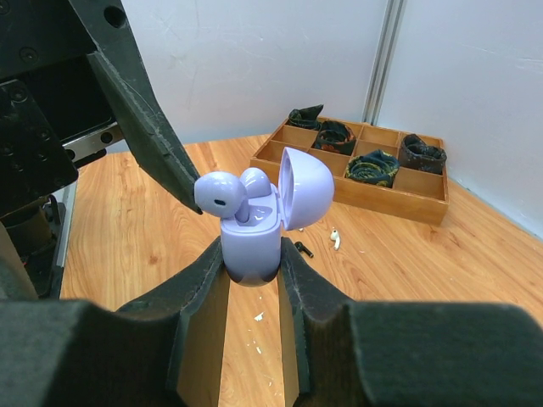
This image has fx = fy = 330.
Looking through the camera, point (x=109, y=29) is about 4.9 in away.
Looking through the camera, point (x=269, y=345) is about 14.4 in away.
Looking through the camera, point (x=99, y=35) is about 4.8 in away.
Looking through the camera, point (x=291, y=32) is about 28.4 in away.
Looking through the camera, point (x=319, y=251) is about 19.3 in away.
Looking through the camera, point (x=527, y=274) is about 18.5 in away.
